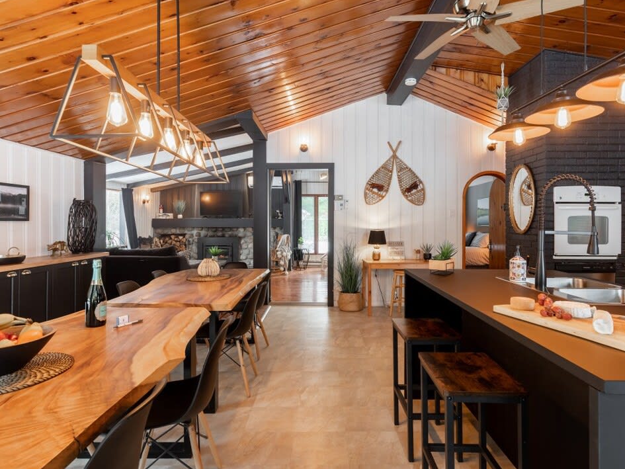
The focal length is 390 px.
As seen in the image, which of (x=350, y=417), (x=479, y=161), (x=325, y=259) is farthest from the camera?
(x=325, y=259)

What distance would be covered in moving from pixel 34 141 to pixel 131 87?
3302mm

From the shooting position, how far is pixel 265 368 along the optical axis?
134 inches

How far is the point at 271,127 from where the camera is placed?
19.3 ft

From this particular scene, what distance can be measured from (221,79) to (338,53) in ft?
4.19

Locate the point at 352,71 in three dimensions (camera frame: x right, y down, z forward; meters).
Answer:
(0.50, -2.01, 4.73)

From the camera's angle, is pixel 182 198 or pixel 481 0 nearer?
pixel 481 0

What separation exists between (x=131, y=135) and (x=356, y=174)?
4337 millimetres

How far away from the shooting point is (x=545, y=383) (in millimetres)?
1674

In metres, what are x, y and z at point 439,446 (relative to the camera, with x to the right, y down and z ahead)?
(0.60, 1.00, 1.85)

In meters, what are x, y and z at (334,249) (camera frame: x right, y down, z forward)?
(0.34, 0.23, 6.00)

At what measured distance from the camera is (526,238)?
14.3ft

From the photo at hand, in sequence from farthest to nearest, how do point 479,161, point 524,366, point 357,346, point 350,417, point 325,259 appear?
point 325,259, point 479,161, point 357,346, point 350,417, point 524,366

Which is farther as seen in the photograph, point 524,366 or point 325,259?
point 325,259

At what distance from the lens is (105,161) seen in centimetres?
590

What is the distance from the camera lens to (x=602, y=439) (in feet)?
2.98

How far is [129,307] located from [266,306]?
374 cm

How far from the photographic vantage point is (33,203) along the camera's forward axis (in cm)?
471

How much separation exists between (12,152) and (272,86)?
296 centimetres

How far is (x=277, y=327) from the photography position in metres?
4.79

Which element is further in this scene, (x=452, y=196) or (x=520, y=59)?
(x=452, y=196)

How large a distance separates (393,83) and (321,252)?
298 inches

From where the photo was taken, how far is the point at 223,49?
332 cm
